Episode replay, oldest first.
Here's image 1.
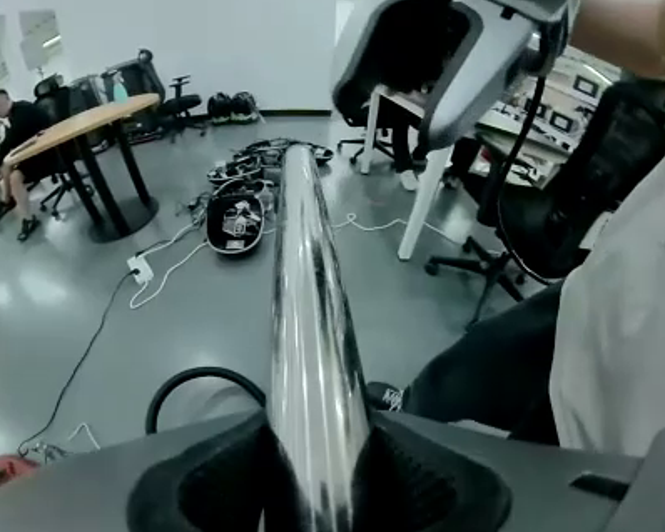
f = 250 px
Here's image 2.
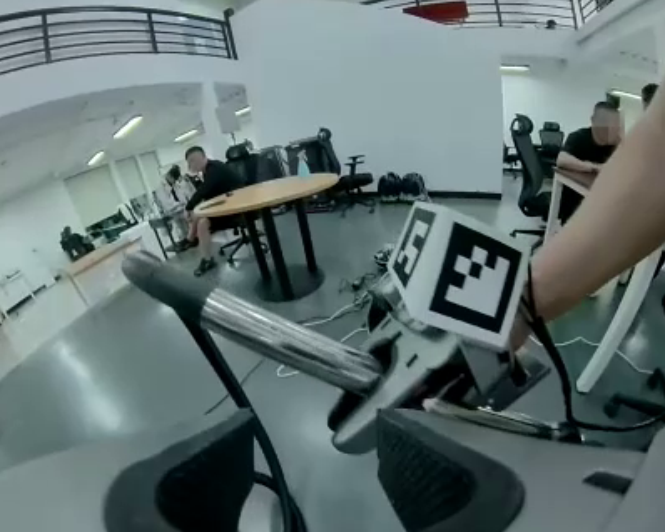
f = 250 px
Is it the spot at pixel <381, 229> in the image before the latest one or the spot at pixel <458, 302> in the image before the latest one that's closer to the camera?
the spot at pixel <458, 302> in the image before the latest one
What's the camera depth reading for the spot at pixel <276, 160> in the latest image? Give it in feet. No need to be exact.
about 13 ft
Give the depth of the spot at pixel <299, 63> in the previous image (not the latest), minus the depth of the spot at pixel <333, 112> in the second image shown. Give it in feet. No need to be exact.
-2 ft
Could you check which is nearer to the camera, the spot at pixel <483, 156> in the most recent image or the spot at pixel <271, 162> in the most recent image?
the spot at pixel <483, 156> in the most recent image
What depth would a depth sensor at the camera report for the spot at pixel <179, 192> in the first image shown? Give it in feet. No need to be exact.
about 6 ft
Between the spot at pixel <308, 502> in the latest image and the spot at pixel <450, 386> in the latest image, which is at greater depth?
the spot at pixel <308, 502> in the latest image
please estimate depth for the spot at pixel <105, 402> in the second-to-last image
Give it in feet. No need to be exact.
about 2 ft
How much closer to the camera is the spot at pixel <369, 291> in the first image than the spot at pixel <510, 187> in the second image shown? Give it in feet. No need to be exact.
9 ft
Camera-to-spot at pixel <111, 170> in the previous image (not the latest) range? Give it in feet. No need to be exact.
about 7 ft
